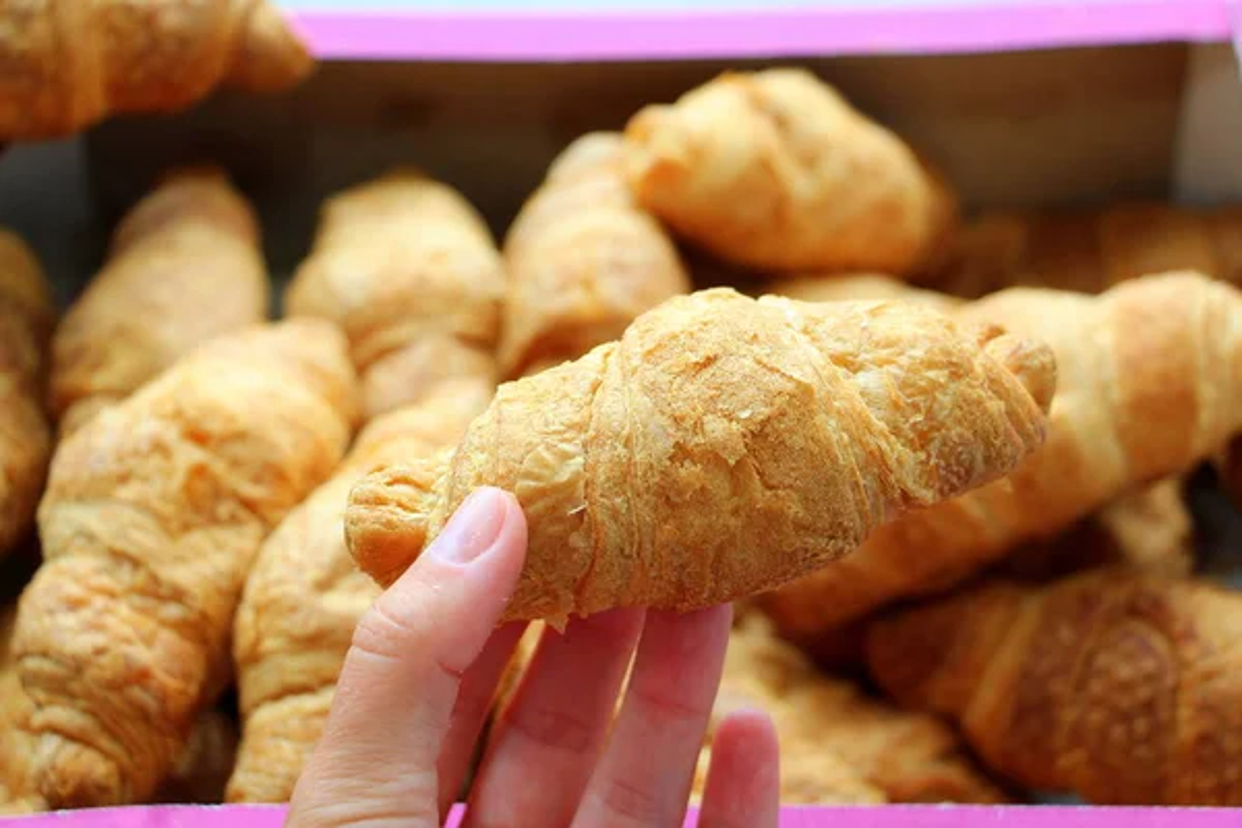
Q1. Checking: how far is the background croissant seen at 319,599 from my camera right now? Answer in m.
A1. about 0.390 m

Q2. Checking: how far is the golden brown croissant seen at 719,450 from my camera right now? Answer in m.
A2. about 0.317 m

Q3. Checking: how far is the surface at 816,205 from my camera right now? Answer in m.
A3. about 0.484 m

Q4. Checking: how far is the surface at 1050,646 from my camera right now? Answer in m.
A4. about 0.422 m

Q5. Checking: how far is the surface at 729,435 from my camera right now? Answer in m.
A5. about 0.317 m

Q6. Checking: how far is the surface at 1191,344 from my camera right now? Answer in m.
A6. about 0.417 m

